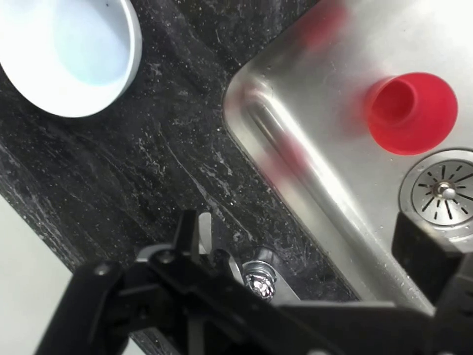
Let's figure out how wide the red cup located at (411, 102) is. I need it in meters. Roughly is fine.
About 0.09 m.

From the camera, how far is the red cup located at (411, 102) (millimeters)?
About 408 mm.

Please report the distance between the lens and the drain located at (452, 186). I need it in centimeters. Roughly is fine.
About 46 cm.

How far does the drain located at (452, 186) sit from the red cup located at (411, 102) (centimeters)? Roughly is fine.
About 13 cm.

